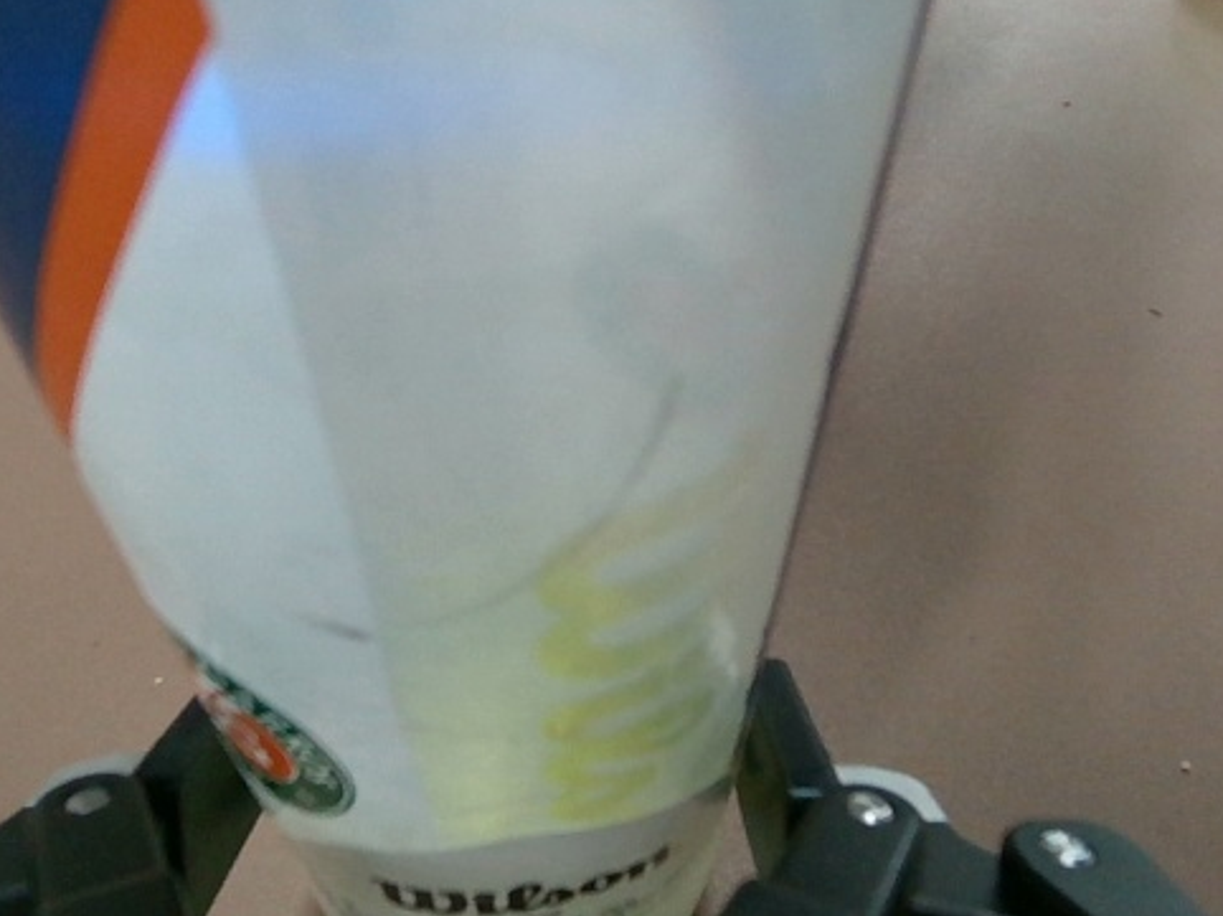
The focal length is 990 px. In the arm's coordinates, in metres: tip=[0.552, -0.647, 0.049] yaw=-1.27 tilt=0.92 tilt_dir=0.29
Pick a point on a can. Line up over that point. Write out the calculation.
Can: at (511, 328)
Going straight down, the gripper lands at: (517, 851)
Error right in the picture ≈ 0.006 m
Error up in the picture ≈ -0.025 m, after correcting for the viewing angle (in raw pixels, the point is above the landing spot)
Picture right, in the arm's axes = (cos(yaw), sin(yaw)) = (cos(-1.27), sin(-1.27)) = (0.296, -0.955)
Picture up, in the arm's axes = (-sin(yaw), cos(yaw)) = (0.955, 0.296)
Move = error right * picture right + error up * picture up = 0.006 * (0.296, -0.955) + (-0.025) * (0.955, 0.296) = (-0.022, -0.013) m
Goal = tip + move = (0.552, -0.647) + (-0.022, -0.013) = (0.530, -0.660) m
Length of the move = sqrt((-0.022)^2 + (-0.013)^2) = 0.026 m
Already lined up (within 0.02 m)? 0.026 >= 0.02, so no
